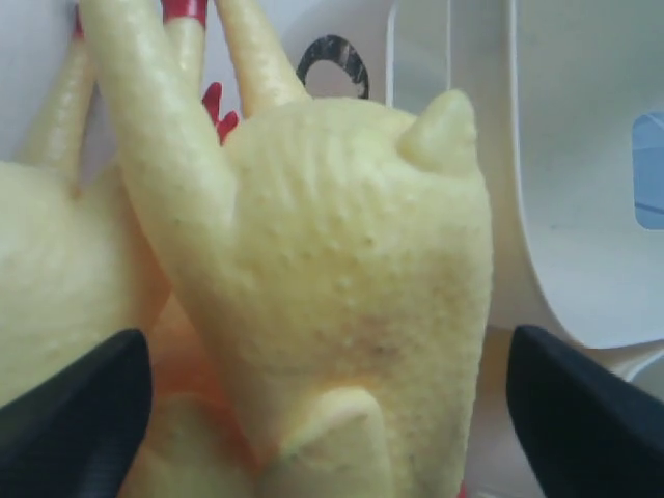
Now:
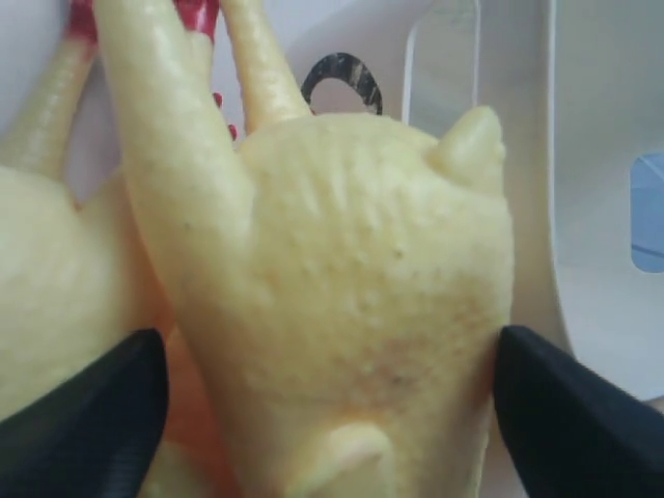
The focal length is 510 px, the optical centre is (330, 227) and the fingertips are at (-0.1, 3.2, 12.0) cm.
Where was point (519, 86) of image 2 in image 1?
[487, 61]
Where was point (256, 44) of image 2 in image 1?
[247, 25]
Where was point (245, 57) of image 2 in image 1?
[236, 40]
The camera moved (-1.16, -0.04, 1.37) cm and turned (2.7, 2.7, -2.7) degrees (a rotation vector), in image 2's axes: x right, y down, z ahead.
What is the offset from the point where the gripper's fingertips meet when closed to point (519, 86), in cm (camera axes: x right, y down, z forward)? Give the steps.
In image 1: (487, 61)
Lens distortion: small
Corrected for the turn = (487, 61) rotated by (-2.7, -2.7, 2.7) degrees = (466, 96)
Shift in x = 466 - 519 = -53 px
Pixels from centre = 466 - 330 = 136 px
Depth = (focal length * move right - pixels from centre * move ahead) / shift = (510 * (-1.16) - 136 * 1.37) / (-53) = (-591.6 - 186.32) / (-53) = -777.92 / (-53) = 14.7 cm
Right of the camera = (x - centre x) * depth / focal length = (519 - 330) * 14.7 / 510 = 5.4 cm
Down from the camera = (y - centre y) * depth / focal length = (86 - 227) * 14.7 / 510 = -4.1 cm
From the fingertips = (right, down, depth) - fingertips = (5.4, -4.1, 14.7) - (-0.1, 3.2, 12.0) = (5.5, -7.3, 2.7) cm
Between the fingers? no
